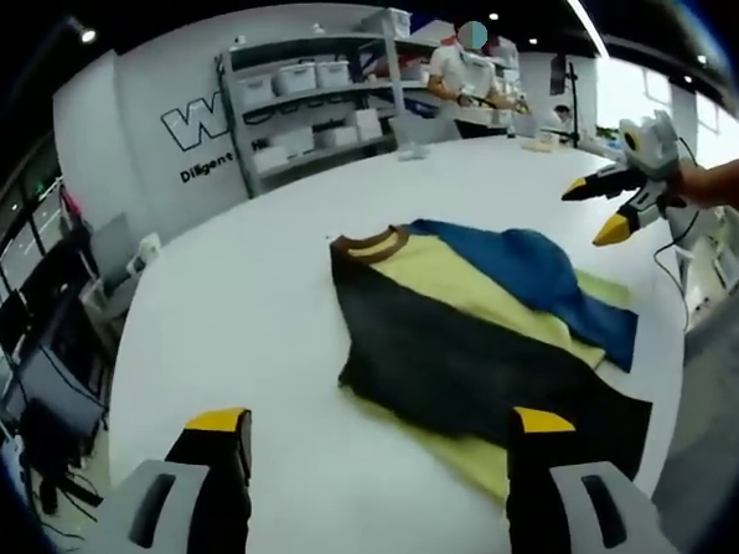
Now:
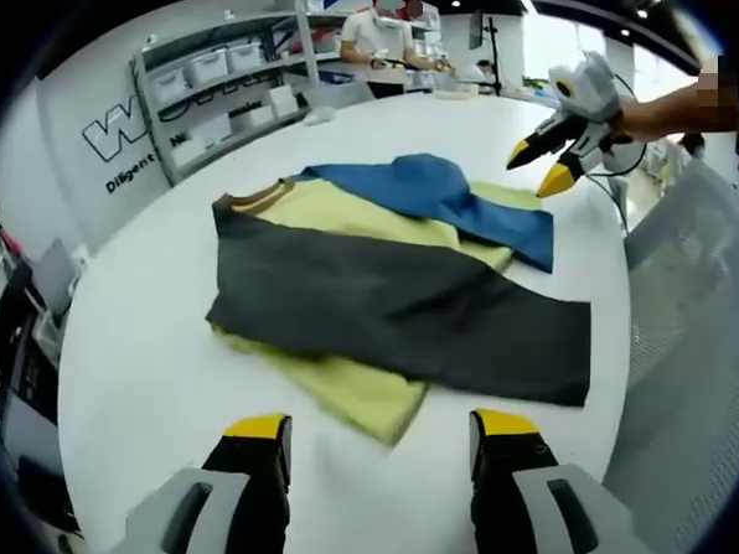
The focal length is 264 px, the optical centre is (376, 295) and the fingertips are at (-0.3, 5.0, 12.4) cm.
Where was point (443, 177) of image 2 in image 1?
[555, 266]
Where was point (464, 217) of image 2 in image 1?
[573, 313]
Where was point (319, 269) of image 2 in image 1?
[456, 352]
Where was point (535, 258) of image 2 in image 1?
[619, 358]
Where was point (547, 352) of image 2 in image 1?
[615, 443]
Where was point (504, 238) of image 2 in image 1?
[602, 340]
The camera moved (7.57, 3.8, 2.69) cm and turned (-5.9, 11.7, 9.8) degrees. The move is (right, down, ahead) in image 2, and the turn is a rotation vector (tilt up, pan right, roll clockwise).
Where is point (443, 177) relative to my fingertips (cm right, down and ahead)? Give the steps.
In image 1: (555, 266)
Lens distortion: large, but it mostly cancels out here
With the camera's turn undone = (555, 266) rotated by (5.9, -11.7, -9.8) degrees = (479, 219)
Disparity in y = 219 - 177 = 42 px
Pixels from centre = 219 - 295 = -76 px
Depth = (focal length * move down - pixels from centre * move ahead) / disparity = (264 * 3.8 - (-76) * 2.69) / 42 = (1003.2 - (-204.44)) / 42 = 1207.64 / 42 = 28.8 cm
Right of the camera: about 8.0 cm
Down from the camera: about -14.2 cm
Offset = (right, down, depth) - fingertips = (8.0, -14.2, 28.8) - (-0.3, 5.0, 12.4) = (8.3, -19.2, 16.4) cm
Would the fingertips close on that exact spot? no
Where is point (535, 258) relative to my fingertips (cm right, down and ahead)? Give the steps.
In image 1: (619, 358)
Lens distortion: too large to triangulate
Estimated depth: about 20.0 cm
Right of the camera: about 13.9 cm
Down from the camera: about -3.3 cm
Offset = (right, down, depth) - fingertips = (13.9, -3.3, 20.0) - (-0.3, 5.0, 12.4) = (14.2, -8.3, 7.6) cm
Would the fingertips close on that exact spot? no
